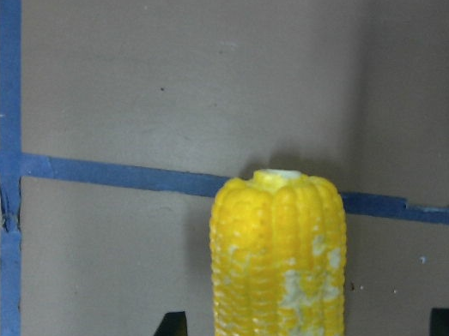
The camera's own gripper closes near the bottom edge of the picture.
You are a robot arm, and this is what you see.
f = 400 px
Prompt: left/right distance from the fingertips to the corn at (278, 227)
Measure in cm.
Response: 1.1 cm to the left

